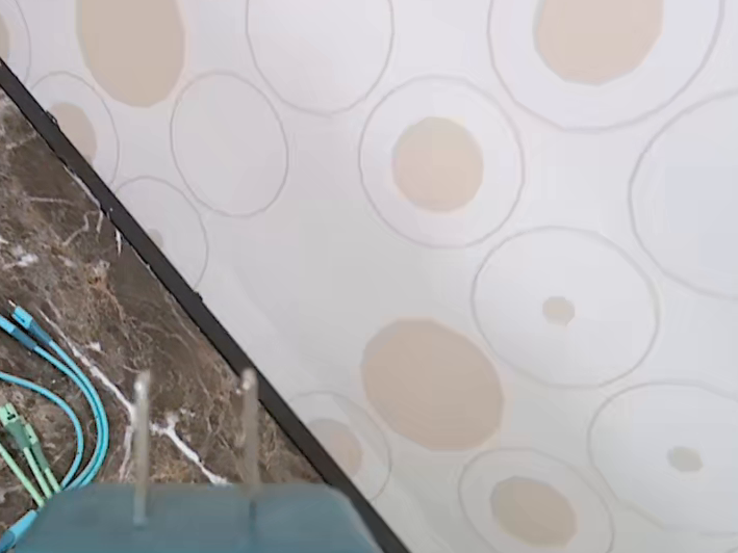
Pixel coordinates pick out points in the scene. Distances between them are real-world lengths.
(1) dist the spot at pixel (x=431, y=284) to the spot at pixel (x=362, y=252)?
Solution: 52 mm
(2) In this picture, how far from the camera is the spot at pixel (x=431, y=284)?
Solution: 501 mm
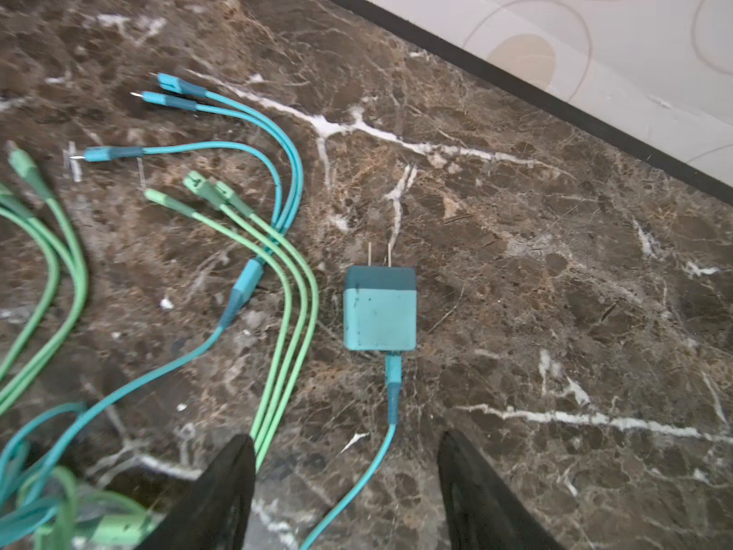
(3) dist the spot at pixel (x=637, y=190) to the spot at pixel (x=233, y=429)?
Solution: 333 mm
(4) In this picture, how far from the camera is the spot at pixel (x=610, y=178)?
Solution: 253 mm
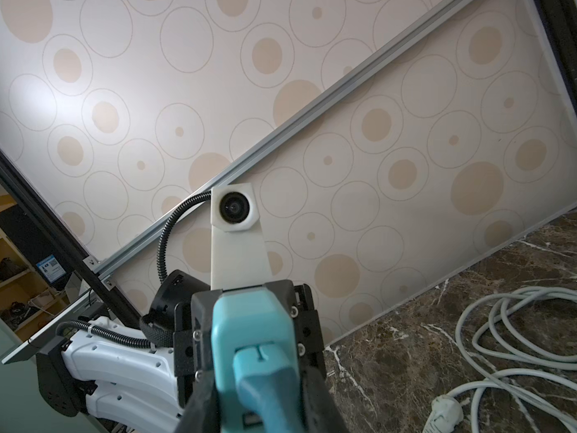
(5) dist the spot at pixel (x=60, y=177) to the spot at pixel (x=420, y=157)?
Solution: 779 mm
(6) In this picture, how far from the camera is the spot at pixel (x=219, y=265)?
Solution: 197 mm
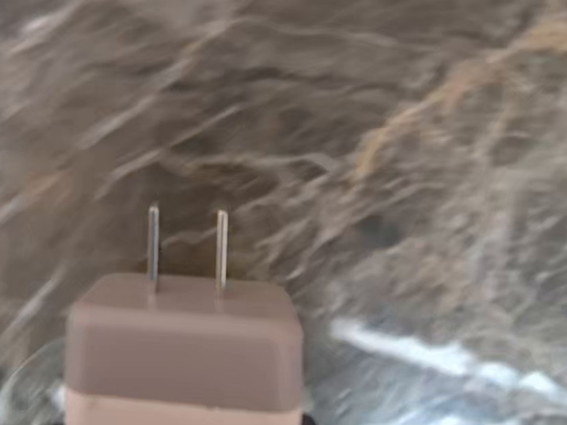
(7) dist the spot at pixel (x=519, y=285) to the spot at pixel (x=55, y=66)?
Solution: 115 mm
(8) In this picture, how far from the camera is the spot at pixel (x=462, y=7)?
Solution: 107 mm
